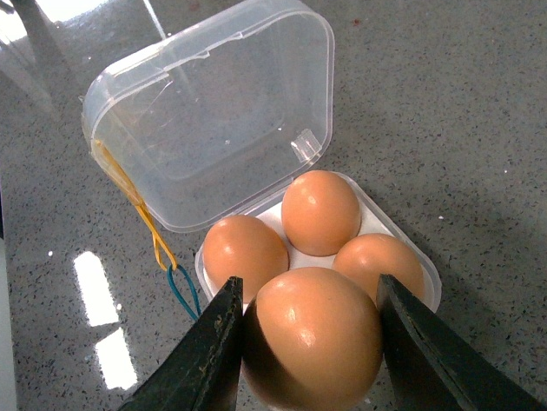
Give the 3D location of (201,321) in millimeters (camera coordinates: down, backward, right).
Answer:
(26, -78, -16)

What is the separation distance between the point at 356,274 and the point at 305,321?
0.07 metres

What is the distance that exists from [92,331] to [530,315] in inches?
9.69

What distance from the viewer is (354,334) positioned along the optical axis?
8.3 centimetres

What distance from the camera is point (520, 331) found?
16.7 centimetres

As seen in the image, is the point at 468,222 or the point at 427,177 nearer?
the point at 468,222

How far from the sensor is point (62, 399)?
0.631ft

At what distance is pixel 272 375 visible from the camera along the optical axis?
0.275 ft

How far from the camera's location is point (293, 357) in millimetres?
81

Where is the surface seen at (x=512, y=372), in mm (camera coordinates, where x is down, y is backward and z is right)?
(78, -158, 111)

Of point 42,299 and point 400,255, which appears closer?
point 400,255

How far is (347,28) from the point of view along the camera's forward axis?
1.193 ft

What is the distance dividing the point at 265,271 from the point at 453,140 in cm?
17.5

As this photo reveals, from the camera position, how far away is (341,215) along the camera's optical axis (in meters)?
0.17

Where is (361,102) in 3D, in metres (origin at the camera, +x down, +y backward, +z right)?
(-0.087, -0.291, 0.074)

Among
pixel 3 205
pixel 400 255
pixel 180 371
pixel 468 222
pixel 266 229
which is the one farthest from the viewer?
pixel 3 205

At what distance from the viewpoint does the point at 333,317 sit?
3.30 inches

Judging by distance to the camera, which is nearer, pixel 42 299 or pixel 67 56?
pixel 42 299

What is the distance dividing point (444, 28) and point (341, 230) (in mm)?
271

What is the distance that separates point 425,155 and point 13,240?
32.2 centimetres

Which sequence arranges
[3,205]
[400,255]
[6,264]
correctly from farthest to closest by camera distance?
[3,205], [6,264], [400,255]

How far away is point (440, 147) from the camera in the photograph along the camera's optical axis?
0.799ft
